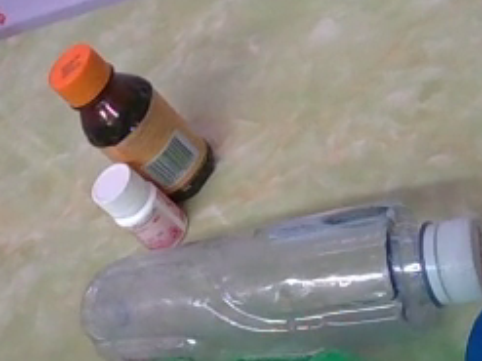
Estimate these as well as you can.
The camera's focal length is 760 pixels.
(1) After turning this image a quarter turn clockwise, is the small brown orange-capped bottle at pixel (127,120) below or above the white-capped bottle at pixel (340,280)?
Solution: Above
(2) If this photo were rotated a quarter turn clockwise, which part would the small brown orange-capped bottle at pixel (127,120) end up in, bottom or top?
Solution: Top
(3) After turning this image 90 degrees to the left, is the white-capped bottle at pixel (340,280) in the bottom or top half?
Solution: Top
